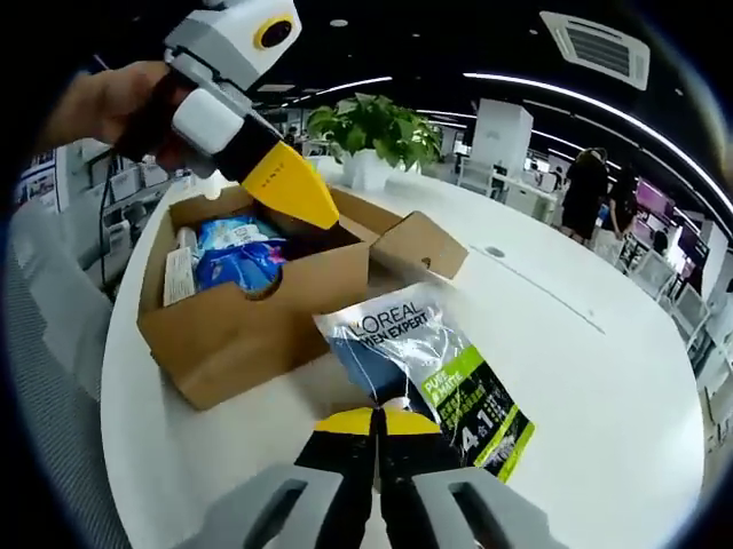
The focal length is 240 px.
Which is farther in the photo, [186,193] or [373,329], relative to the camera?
[186,193]

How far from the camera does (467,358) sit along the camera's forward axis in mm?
155

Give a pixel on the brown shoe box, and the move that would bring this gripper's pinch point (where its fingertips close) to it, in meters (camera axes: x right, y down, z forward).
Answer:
(246, 321), offset (-0.085, -0.039, -0.004)

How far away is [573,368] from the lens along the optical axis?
195mm

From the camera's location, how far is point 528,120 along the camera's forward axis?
3.559 m

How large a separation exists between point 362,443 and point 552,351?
9.75 inches

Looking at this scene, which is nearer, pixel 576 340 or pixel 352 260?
pixel 352 260

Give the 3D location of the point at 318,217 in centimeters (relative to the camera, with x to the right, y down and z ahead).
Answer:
(-2.6, -3.5, 10.4)

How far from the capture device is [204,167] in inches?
3.33

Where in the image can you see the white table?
(594, 378)

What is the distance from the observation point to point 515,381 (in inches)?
7.23

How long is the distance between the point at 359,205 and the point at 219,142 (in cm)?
33.0

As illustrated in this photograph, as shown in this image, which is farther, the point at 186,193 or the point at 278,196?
the point at 186,193

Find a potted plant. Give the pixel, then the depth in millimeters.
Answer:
[372, 126], 523 millimeters

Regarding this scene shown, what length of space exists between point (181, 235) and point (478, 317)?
0.400m

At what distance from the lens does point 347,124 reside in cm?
53.1

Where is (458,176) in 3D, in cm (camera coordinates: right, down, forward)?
(114.6, -164.5, 296.8)

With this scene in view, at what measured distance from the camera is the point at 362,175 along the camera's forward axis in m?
0.646

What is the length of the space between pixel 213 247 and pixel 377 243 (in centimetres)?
25.0

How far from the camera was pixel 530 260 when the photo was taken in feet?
1.365
